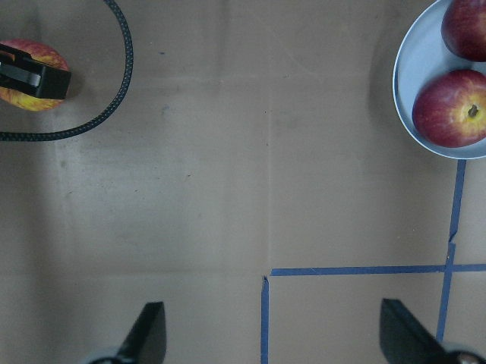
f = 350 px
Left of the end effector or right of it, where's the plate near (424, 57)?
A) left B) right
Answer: B)
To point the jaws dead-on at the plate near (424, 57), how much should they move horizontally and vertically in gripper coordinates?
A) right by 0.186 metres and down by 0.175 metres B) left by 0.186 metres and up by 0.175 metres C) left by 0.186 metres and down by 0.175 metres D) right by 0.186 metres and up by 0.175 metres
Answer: D)
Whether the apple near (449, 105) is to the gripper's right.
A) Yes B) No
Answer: A)
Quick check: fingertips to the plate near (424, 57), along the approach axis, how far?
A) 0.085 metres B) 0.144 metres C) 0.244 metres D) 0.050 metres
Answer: C)
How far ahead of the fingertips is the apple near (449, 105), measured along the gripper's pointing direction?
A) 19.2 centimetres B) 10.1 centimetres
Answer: A)
